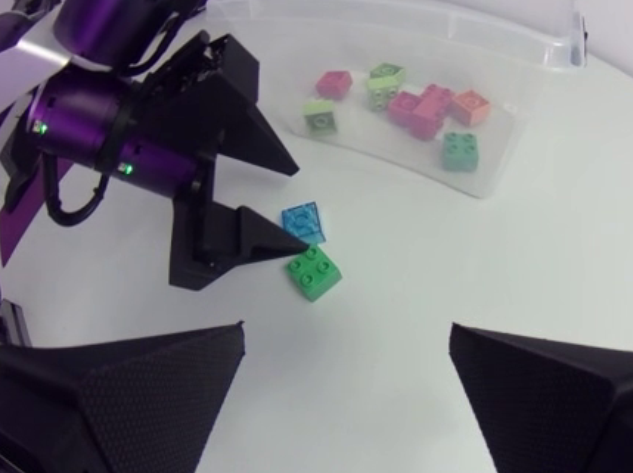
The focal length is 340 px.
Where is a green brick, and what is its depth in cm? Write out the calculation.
Location: (313, 270)
Opposite edges: (298, 285), (329, 261)
Size in the image = √((329 - 298)² + (285 - 261)²) = 39 px
Physical size ≈ 3.1 cm
Distance = focal length × physical size / size in the image = 340 × 3.1 / 39 = 27.0 cm
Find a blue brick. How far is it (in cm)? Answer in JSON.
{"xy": [300, 217], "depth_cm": 28.4}
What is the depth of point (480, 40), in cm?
13.9
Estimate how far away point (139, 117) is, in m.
0.153
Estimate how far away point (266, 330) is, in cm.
26.0
